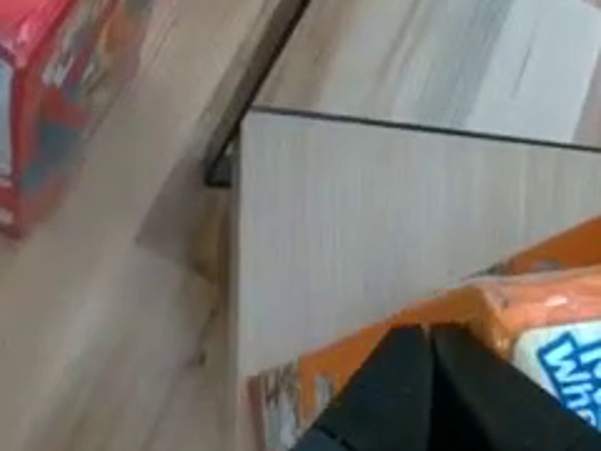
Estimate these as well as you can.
Which has the larger depth value, the spot at (544, 306) or the spot at (86, 229)? Answer in a sentence. Comparing the spot at (86, 229) and the spot at (544, 306), the more distant object is the spot at (86, 229).
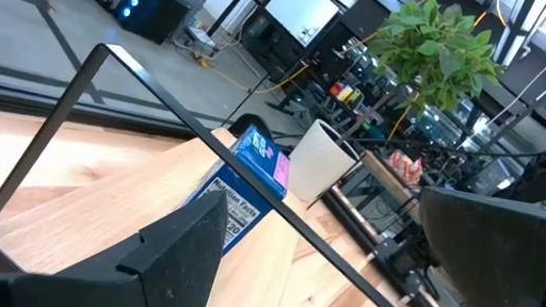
Which has the larger depth value, the spot at (162, 259) or the spot at (142, 212)? Answer in a sentence. Comparing the spot at (142, 212) and the spot at (162, 259), the more distant object is the spot at (142, 212).
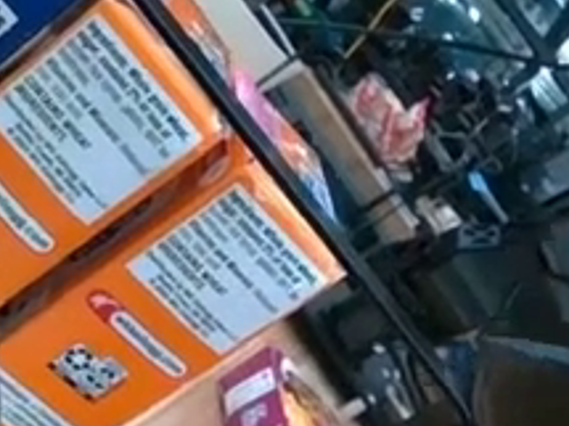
Which has the larger depth value, the spot at (91, 138) or the spot at (329, 340)? Answer in a sentence. Comparing the spot at (329, 340) and the spot at (91, 138), the more distant object is the spot at (329, 340).
